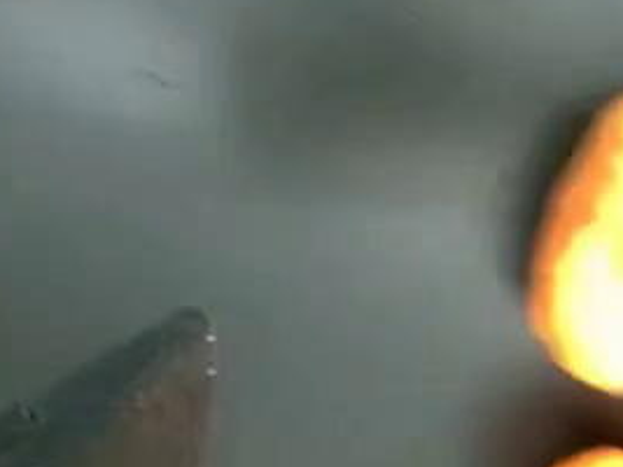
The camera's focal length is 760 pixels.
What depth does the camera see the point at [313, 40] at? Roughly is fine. 24 centimeters
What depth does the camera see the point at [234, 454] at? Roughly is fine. 29 centimeters
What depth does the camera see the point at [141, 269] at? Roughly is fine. 27 centimeters
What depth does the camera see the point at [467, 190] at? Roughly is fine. 25 centimeters
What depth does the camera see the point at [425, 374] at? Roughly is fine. 27 centimeters
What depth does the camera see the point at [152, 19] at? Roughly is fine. 24 centimeters
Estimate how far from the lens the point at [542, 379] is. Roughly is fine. 26 centimeters
